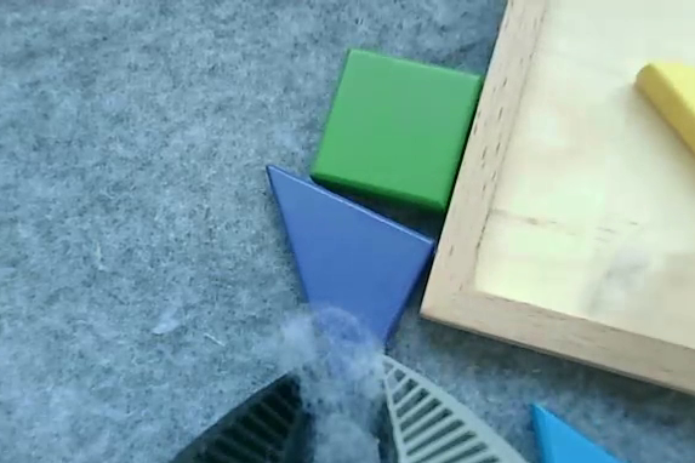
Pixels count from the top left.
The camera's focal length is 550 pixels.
Is the green square at (398,125) small enough across to fit a 2 cm opening? (Y/N) N
Estimate the distance that separates the green square at (398,125) and the dark blue triangle at (353,249). (Unit: cm) 3.2 cm
